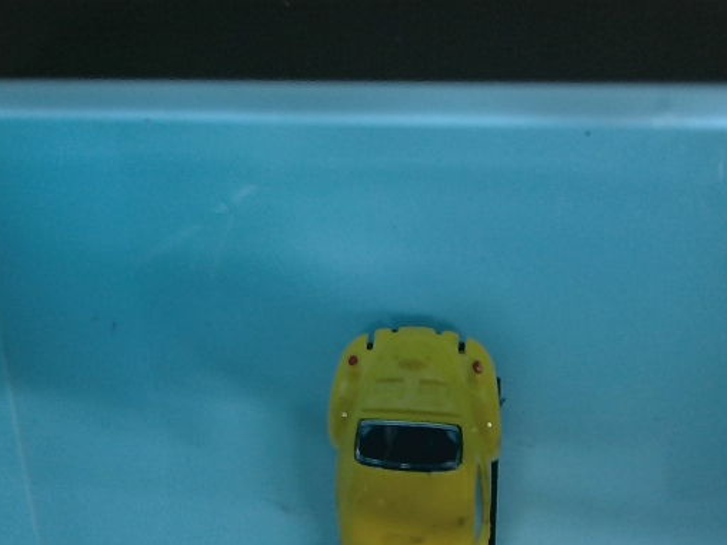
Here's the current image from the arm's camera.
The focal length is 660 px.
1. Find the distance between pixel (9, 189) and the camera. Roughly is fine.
198 millimeters
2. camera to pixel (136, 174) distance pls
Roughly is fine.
190 millimeters
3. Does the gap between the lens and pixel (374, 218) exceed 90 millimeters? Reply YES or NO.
YES
